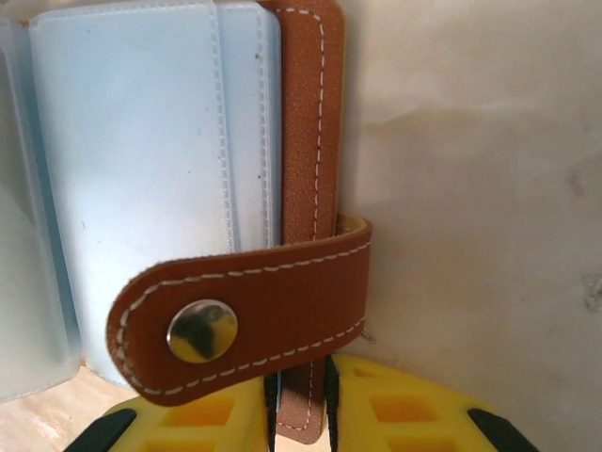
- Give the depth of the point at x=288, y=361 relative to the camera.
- 6.3 cm
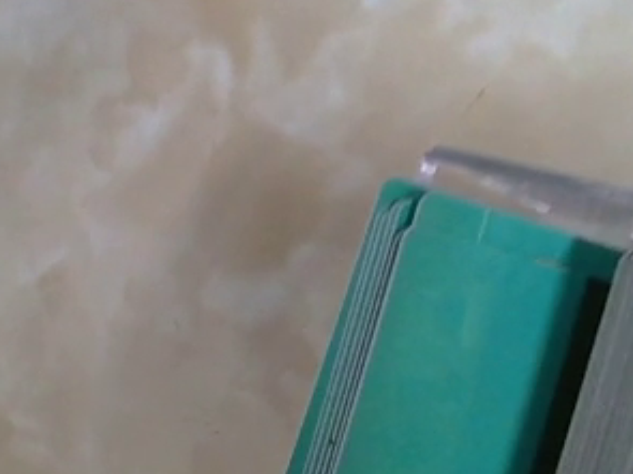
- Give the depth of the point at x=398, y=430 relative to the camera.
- 13.2 cm
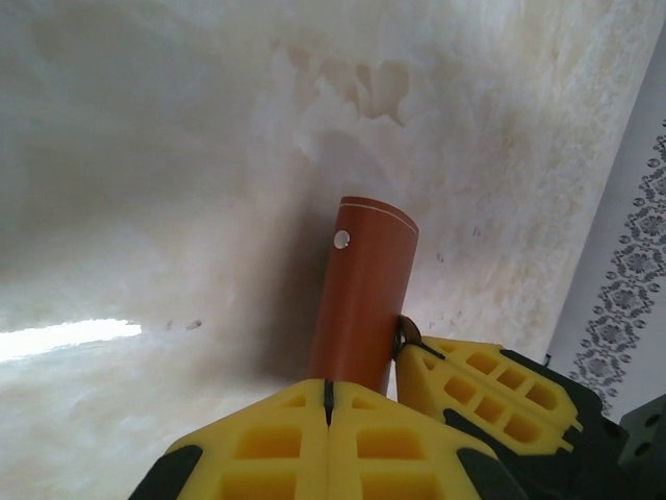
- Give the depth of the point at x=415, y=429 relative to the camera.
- 6.9 cm
